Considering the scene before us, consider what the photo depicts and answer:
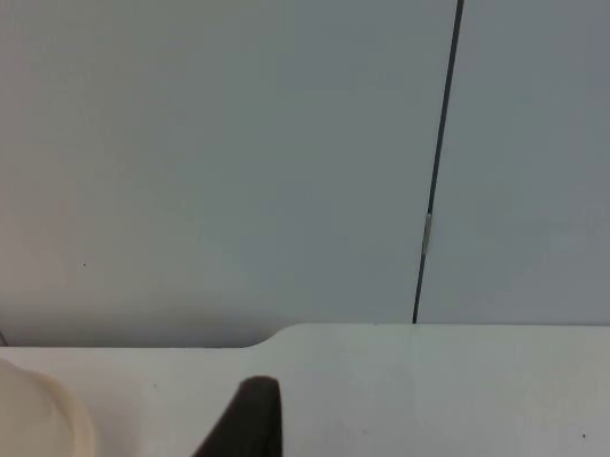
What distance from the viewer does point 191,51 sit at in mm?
454

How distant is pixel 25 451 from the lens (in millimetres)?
383

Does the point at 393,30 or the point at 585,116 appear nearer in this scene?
the point at 393,30

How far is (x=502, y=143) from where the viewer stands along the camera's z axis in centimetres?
50.0

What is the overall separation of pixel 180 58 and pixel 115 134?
0.085 meters

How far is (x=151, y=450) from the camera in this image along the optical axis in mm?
567

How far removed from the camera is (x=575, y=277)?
1.981 feet

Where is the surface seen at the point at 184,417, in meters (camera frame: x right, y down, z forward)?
(-0.102, 0.161, 0.590)

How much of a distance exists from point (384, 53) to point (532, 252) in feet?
0.767

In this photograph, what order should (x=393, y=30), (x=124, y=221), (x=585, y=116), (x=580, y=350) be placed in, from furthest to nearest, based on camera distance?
(x=580, y=350) → (x=124, y=221) → (x=585, y=116) → (x=393, y=30)

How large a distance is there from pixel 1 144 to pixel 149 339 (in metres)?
0.252

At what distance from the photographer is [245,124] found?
1.623ft

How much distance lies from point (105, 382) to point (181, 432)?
0.299 feet

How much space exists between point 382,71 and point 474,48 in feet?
0.194

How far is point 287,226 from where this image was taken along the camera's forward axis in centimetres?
56.9

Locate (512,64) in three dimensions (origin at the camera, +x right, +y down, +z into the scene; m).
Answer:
(0.135, -0.107, 0.453)

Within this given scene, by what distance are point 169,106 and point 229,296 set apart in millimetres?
213

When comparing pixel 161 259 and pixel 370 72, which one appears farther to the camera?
pixel 161 259

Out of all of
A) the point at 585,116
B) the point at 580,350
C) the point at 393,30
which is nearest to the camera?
the point at 393,30

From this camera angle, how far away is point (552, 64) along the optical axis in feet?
1.483

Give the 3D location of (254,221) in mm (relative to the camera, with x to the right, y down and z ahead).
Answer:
(-41, -6, 565)

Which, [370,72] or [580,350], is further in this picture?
[580,350]

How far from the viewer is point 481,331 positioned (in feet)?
2.121
